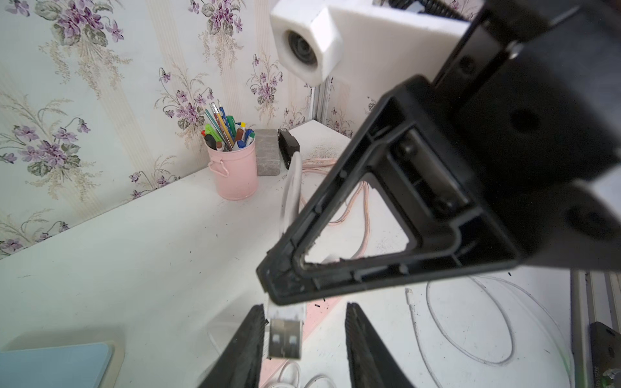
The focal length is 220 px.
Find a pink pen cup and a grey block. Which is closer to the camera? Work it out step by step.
Pink pen cup: at (231, 166), depth ≈ 41.1 cm
Grey block: at (268, 152), depth ≈ 54.1 cm
Depths: 41.1 < 54.1
Closer: pink pen cup
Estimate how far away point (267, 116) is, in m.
0.67
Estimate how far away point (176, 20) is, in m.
0.40
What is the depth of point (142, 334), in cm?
28.8
